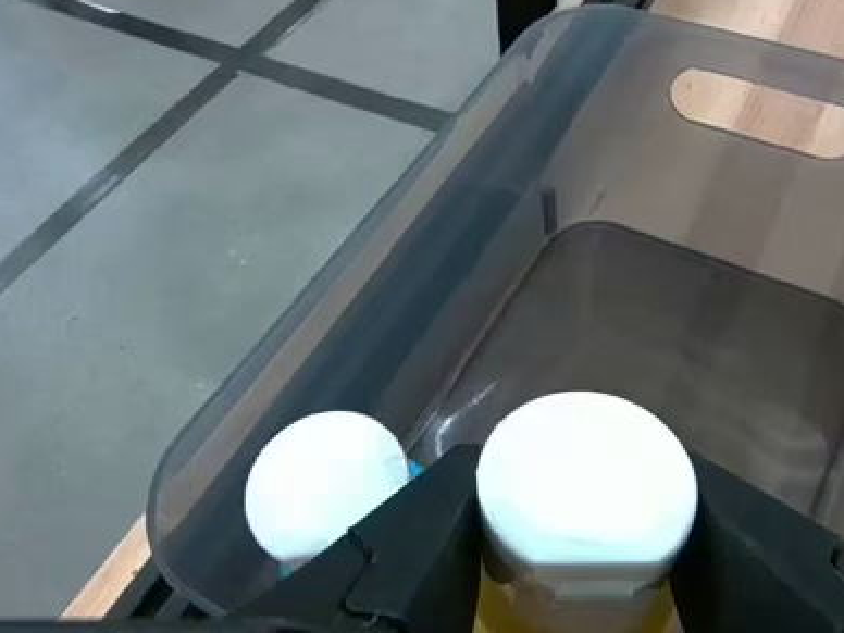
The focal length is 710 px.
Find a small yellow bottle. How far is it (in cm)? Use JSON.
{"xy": [586, 475], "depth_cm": 8.6}
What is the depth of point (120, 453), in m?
1.197
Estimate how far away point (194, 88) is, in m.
1.758
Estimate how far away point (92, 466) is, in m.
1.189
